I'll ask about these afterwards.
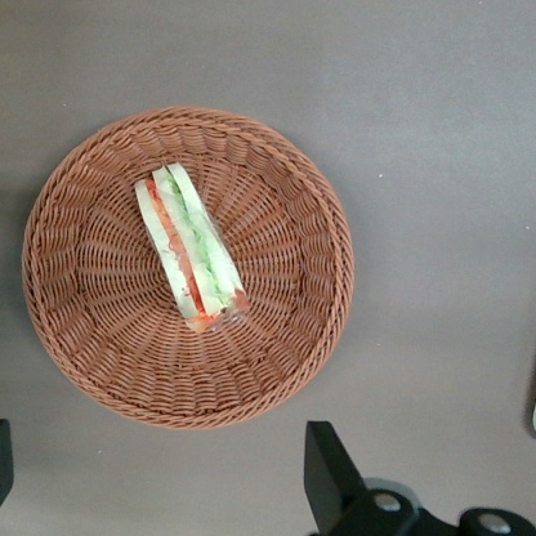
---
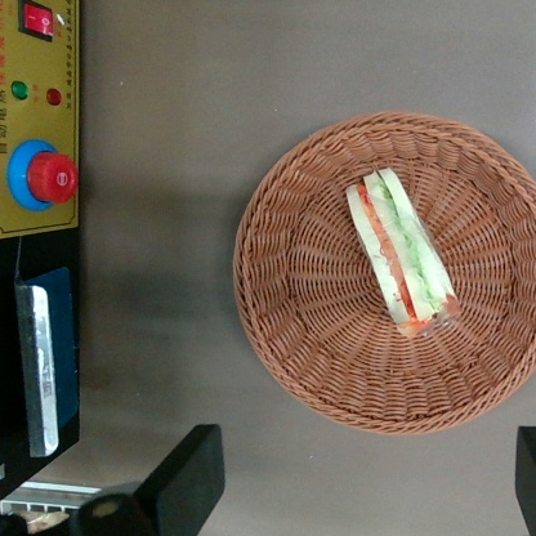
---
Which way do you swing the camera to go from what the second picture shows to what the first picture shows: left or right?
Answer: right
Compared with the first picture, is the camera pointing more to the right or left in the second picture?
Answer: left
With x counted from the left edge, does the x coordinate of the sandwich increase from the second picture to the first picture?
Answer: no
